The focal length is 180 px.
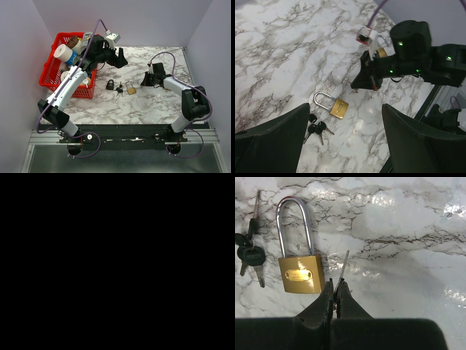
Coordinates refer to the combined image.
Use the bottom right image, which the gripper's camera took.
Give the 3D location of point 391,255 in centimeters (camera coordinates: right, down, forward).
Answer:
(4.1, -0.8, 18.2)

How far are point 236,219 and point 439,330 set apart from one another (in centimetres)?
29.3

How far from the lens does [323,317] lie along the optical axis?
0.08 metres

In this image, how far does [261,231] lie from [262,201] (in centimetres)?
4.1

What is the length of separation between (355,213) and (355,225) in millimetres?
12

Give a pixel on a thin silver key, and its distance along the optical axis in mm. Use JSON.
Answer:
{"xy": [344, 265], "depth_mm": 205}

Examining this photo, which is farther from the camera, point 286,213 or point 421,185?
point 286,213

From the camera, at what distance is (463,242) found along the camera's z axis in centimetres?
15.7

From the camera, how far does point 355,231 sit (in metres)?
0.19

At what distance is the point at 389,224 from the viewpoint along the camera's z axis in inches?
6.92

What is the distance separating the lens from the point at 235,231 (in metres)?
0.26

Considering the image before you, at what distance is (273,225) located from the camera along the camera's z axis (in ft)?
0.75

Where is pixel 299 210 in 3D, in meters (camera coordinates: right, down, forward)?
(-0.060, -0.062, 0.210)

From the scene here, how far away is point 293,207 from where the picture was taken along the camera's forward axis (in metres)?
0.21

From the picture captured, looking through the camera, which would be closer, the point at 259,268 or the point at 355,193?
the point at 355,193

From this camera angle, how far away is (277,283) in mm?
251

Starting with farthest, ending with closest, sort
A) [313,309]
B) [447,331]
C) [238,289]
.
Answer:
[238,289]
[447,331]
[313,309]

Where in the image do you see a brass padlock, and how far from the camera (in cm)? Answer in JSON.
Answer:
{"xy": [300, 272], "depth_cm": 21.1}

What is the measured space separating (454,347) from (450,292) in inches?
2.27
